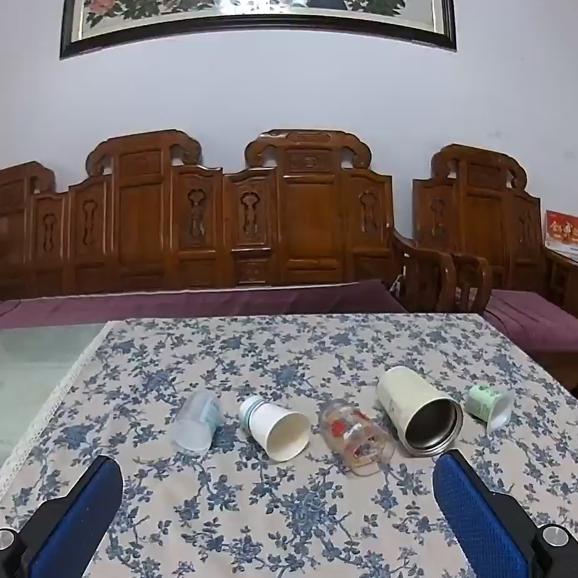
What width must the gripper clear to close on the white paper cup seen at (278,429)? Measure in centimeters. 5.6 centimeters.
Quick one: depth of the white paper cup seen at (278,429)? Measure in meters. 0.476 meters.
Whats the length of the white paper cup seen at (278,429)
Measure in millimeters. 98 millimeters.
